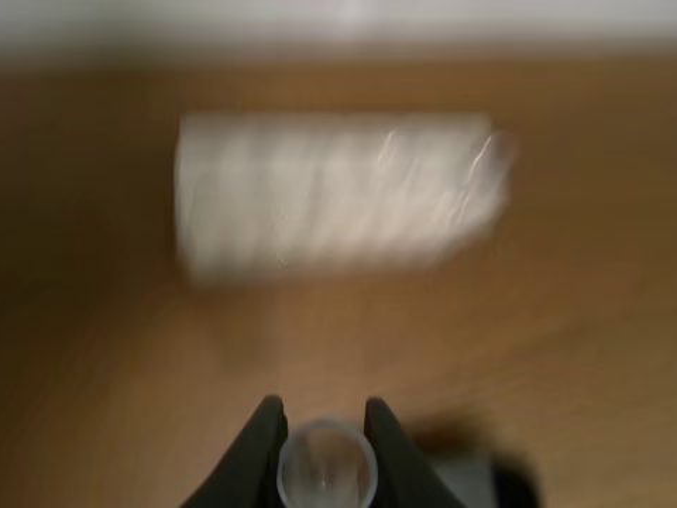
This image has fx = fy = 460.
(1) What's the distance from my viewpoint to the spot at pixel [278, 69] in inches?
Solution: 14.3
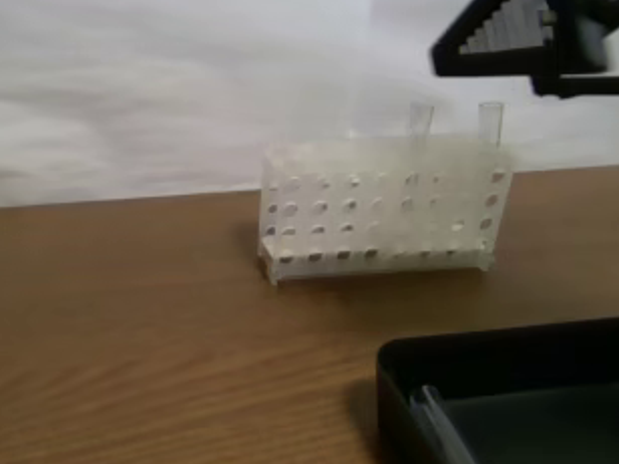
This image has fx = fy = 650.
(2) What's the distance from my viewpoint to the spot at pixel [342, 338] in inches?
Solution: 17.5
